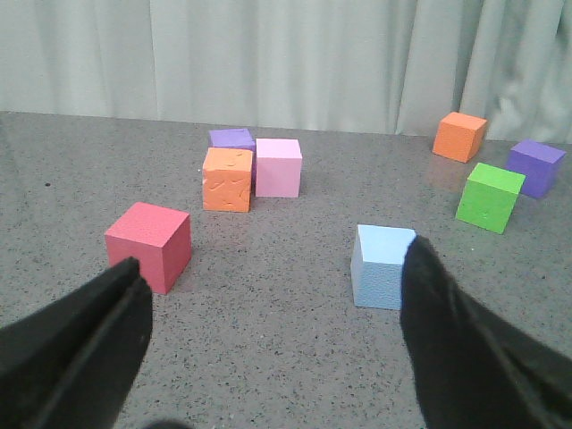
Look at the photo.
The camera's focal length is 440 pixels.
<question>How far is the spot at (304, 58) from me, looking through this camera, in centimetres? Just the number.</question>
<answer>75.3</answer>
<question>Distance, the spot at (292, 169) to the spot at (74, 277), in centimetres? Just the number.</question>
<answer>28.7</answer>
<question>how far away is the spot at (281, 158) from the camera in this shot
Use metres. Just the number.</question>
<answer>0.576</answer>
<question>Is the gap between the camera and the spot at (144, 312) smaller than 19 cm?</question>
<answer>yep</answer>
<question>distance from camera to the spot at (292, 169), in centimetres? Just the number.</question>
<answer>58.5</answer>
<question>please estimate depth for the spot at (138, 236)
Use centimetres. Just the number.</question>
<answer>41.7</answer>
